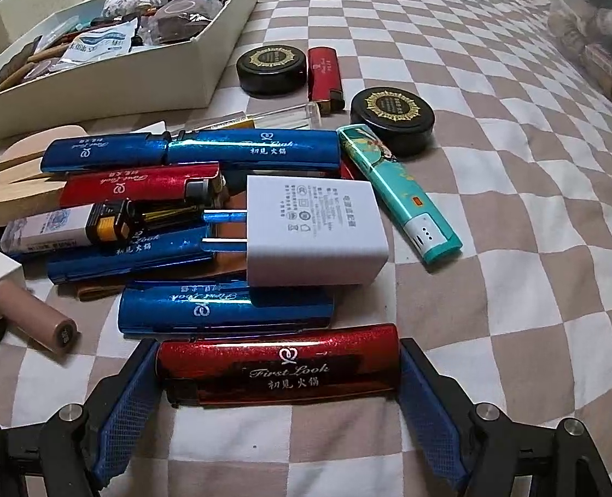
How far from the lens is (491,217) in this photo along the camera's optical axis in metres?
0.148

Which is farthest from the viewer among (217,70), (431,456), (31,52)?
(31,52)

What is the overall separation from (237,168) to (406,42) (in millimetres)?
233

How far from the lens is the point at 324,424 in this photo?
96 millimetres

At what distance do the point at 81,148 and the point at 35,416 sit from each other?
0.132 meters

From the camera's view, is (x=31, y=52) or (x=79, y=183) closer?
(x=79, y=183)

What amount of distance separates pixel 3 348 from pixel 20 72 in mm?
282

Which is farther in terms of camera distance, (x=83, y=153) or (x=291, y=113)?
(x=291, y=113)

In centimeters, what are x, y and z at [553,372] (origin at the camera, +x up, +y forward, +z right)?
(-4.8, 10.1, 10.0)

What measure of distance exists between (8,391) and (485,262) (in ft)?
0.707

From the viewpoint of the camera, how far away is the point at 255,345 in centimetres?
10.0

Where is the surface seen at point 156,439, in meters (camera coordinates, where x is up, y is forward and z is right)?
(-0.064, 0.091, -0.048)

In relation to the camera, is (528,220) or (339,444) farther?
(528,220)

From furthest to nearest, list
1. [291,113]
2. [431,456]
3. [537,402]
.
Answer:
[291,113], [537,402], [431,456]

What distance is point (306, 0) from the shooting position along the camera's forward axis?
0.338m

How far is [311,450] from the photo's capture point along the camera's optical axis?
9.1 centimetres

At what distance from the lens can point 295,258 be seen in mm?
103

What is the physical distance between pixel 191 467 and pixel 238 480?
16 mm

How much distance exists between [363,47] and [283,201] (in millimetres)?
220

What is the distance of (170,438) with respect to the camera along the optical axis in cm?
9.1

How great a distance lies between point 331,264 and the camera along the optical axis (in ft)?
0.351

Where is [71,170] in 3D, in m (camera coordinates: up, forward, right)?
(0.042, 0.144, -0.123)

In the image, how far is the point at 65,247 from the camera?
0.397 ft
